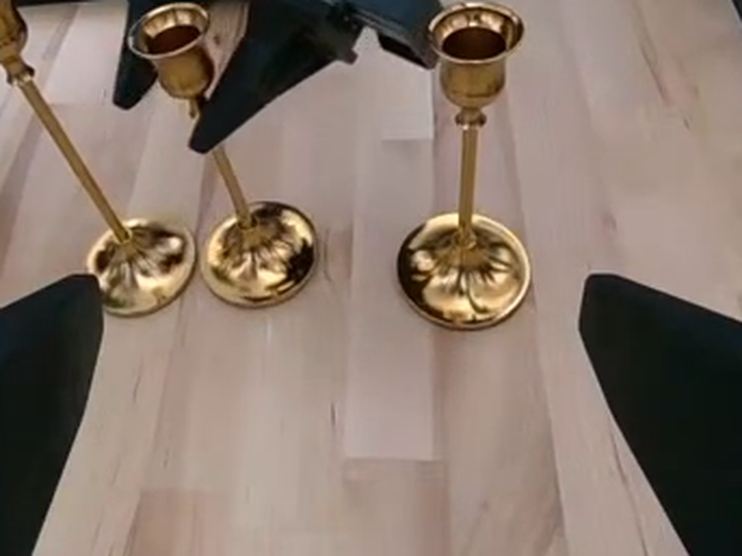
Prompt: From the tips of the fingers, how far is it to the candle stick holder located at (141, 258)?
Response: Estimated at 11.7in.

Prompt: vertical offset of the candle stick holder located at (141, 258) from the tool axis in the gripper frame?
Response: It's 4.5in down.

